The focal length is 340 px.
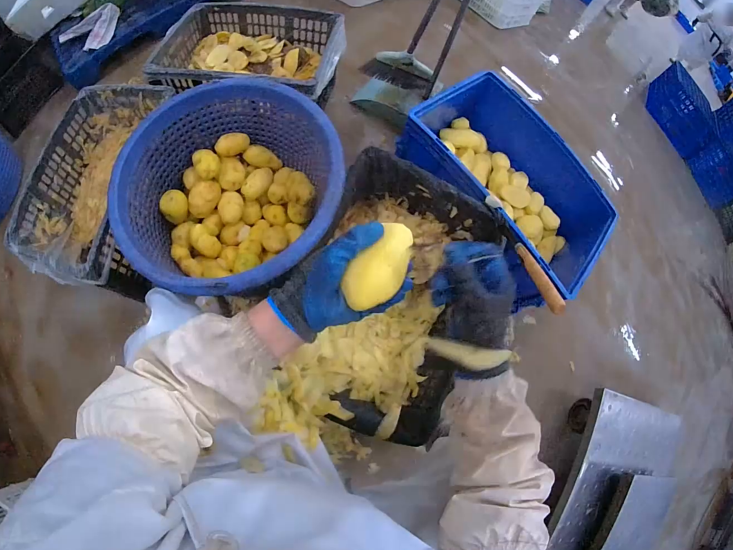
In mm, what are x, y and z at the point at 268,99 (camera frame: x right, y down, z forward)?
(-199, -373, 634)

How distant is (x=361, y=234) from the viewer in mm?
357

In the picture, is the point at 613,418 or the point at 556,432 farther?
the point at 556,432

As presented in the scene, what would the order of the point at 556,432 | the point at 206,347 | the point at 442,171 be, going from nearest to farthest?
the point at 206,347
the point at 442,171
the point at 556,432

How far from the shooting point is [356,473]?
813mm

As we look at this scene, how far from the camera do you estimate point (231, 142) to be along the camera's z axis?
717mm

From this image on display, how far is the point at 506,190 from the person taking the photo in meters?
1.010

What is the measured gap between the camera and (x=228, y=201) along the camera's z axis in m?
0.736

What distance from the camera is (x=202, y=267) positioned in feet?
2.221

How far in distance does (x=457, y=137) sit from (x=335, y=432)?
956 millimetres

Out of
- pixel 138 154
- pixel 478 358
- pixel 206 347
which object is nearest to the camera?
pixel 206 347

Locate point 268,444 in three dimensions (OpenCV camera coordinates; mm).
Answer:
(-142, 253, 451)

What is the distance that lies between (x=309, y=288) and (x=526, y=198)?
927mm

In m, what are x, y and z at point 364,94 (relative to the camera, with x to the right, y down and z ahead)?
(0.001, -0.622, 1.068)

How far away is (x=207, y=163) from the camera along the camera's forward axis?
26.89 inches

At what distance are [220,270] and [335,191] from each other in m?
0.320

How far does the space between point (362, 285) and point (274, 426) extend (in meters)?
0.307

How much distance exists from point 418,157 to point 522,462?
2.398 feet

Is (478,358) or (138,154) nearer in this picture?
(478,358)

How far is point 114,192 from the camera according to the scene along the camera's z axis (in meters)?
0.491

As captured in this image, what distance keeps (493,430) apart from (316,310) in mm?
230

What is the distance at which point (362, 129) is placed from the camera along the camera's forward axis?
3.439ft

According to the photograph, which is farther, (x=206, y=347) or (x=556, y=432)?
(x=556, y=432)
